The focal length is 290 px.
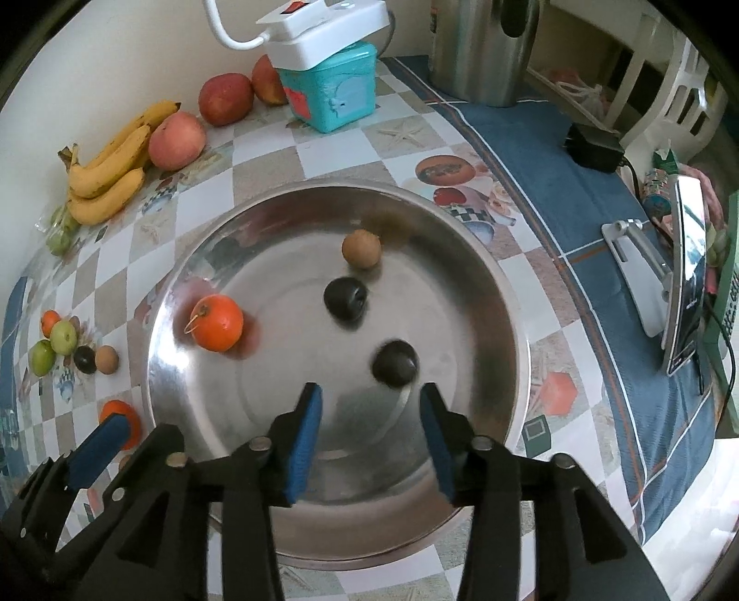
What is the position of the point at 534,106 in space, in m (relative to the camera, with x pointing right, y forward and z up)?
(0.228, 0.255, 0.290)

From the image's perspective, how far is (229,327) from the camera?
159 mm

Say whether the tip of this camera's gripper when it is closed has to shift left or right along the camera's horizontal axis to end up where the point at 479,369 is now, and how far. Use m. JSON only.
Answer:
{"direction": "right", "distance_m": 0.064}

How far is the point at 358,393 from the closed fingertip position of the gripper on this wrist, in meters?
0.038

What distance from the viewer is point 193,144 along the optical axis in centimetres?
22.7

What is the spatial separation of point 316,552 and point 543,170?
13.86 inches

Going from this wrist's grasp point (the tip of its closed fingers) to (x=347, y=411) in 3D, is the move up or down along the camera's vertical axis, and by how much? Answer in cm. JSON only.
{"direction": "down", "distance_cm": 1.9}

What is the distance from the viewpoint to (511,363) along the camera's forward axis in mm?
135

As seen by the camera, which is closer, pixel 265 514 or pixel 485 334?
pixel 265 514

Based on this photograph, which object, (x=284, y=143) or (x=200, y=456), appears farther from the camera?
(x=284, y=143)

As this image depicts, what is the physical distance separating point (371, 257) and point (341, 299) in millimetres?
34

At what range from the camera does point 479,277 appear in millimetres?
155

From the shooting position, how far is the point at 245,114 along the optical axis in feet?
0.875

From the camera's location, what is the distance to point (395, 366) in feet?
0.497

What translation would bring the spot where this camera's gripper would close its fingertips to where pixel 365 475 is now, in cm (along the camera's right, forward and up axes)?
(-0.3, 2.0, -5.6)

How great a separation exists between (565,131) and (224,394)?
0.459m

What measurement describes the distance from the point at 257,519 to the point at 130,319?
0.244 meters

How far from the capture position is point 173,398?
0.153 m

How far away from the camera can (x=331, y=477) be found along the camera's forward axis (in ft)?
0.490

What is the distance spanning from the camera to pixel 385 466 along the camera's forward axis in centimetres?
15.0

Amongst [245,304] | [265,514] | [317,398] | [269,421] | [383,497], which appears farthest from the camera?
[245,304]

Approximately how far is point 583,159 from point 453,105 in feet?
0.529

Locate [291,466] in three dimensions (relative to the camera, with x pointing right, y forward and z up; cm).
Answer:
(-2.2, 7.1, -4.2)

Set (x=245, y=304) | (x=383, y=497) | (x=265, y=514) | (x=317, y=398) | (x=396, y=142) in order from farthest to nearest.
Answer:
1. (x=396, y=142)
2. (x=245, y=304)
3. (x=383, y=497)
4. (x=317, y=398)
5. (x=265, y=514)

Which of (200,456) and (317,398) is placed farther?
(200,456)

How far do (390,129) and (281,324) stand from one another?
8.44 inches

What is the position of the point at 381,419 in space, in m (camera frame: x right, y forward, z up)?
(0.008, 0.160, -0.059)
